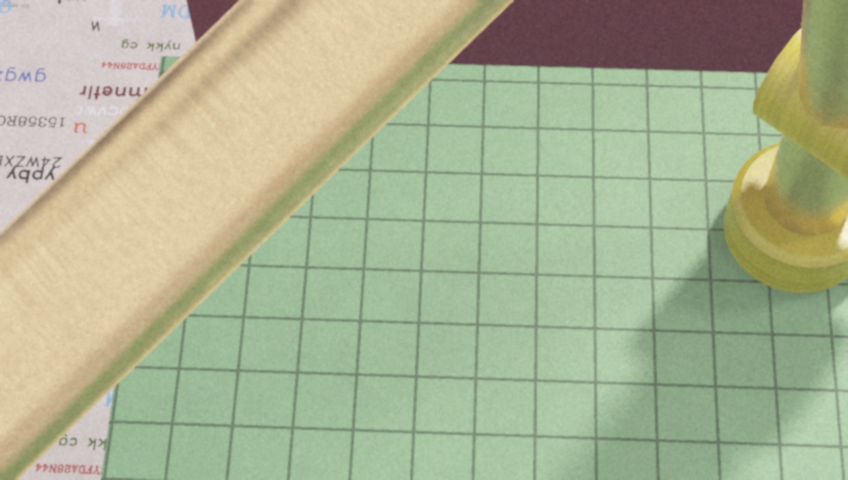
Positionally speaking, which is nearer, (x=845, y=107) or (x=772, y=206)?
(x=845, y=107)

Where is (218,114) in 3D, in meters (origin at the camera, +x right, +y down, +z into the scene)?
(-0.044, -0.027, 0.351)

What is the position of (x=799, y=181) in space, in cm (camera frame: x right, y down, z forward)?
(17.4, -2.7, 76.5)

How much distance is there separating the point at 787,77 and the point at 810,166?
2.07 inches

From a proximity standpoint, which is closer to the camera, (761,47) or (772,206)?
(772,206)

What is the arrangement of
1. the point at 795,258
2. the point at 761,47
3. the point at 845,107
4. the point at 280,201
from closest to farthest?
the point at 280,201
the point at 845,107
the point at 795,258
the point at 761,47

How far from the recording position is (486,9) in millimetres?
363

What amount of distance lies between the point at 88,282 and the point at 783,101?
0.442 metres

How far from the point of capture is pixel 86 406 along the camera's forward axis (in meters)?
0.368

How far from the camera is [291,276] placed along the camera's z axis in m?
0.833

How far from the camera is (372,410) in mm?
798

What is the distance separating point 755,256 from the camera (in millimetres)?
810

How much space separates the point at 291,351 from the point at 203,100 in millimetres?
469

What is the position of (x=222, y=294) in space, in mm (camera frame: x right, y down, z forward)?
(-101, 27, 829)

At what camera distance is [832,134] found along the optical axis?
71.4cm

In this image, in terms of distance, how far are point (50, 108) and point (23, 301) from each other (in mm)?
1429

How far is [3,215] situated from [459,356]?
976mm

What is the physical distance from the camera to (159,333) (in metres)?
0.366

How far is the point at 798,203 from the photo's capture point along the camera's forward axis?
78.0 centimetres

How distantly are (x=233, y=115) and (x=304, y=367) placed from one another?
467 millimetres

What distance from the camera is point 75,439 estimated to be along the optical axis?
1.558 meters

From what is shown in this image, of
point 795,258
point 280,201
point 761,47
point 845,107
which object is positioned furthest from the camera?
point 761,47

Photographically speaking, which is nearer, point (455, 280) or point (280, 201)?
point (280, 201)
